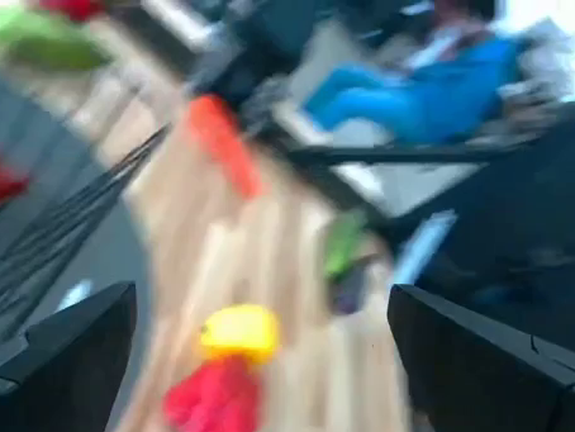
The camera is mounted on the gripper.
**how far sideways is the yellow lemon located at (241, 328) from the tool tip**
0.005 m left

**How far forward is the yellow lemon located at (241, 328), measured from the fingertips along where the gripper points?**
0.189 m

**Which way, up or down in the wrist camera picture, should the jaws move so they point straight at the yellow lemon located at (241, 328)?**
Down

